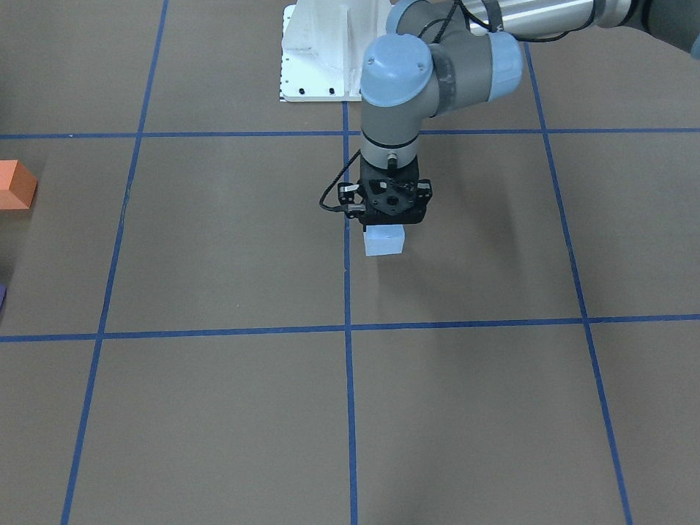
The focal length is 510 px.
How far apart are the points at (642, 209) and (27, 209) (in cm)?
112.2
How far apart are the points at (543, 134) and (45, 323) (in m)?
0.96
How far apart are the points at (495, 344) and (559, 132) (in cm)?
47.0
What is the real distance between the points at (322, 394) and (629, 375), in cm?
49.6
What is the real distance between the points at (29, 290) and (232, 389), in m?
0.39
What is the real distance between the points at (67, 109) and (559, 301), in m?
1.00
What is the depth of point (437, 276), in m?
0.88
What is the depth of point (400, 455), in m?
0.76
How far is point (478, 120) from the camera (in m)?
1.02
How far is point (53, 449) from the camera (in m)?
0.73
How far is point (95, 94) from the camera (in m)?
1.01
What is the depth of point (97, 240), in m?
0.88
